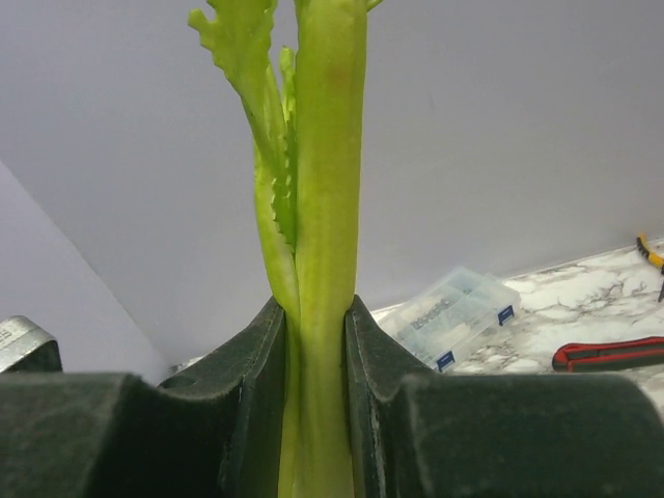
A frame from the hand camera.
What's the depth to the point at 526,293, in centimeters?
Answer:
Roughly 66.2 cm.
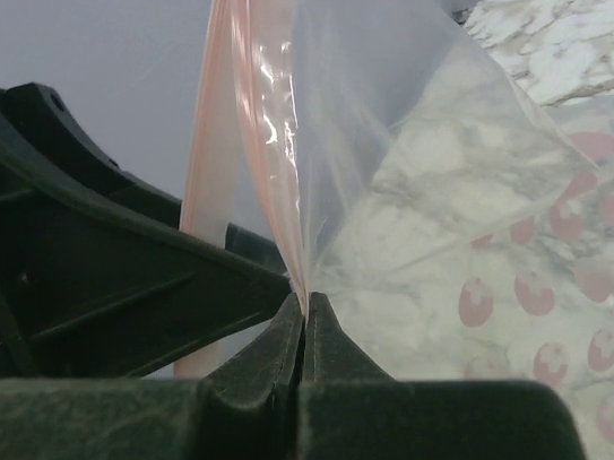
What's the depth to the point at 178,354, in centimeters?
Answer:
Roughly 14.4 cm.
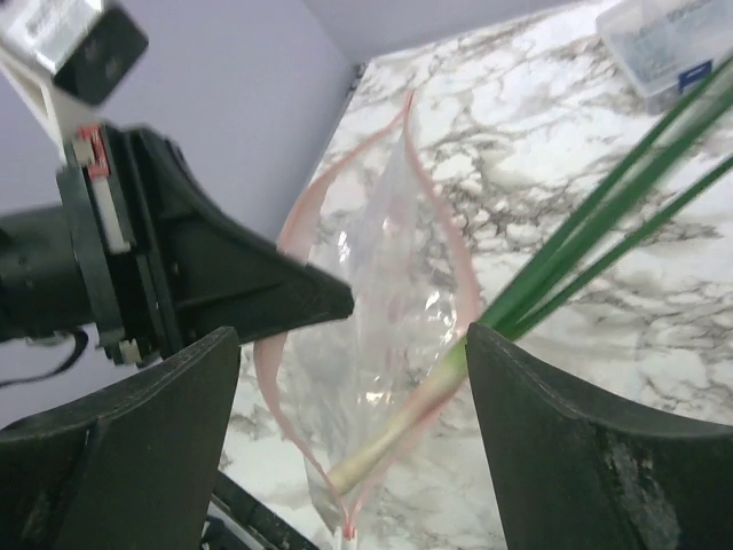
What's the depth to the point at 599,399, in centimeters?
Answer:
Roughly 8.4 cm.
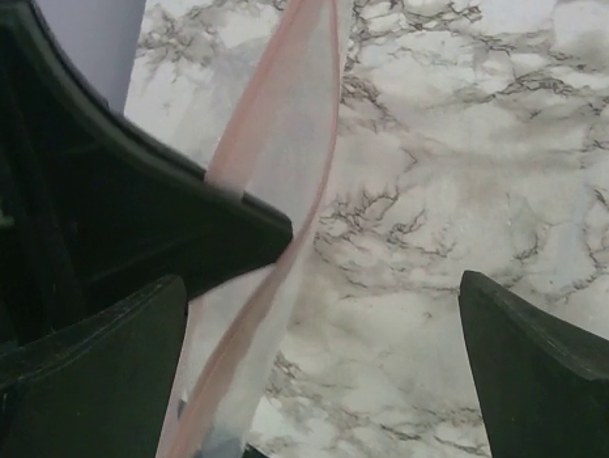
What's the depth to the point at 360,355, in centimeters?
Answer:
Roughly 36.8 cm.
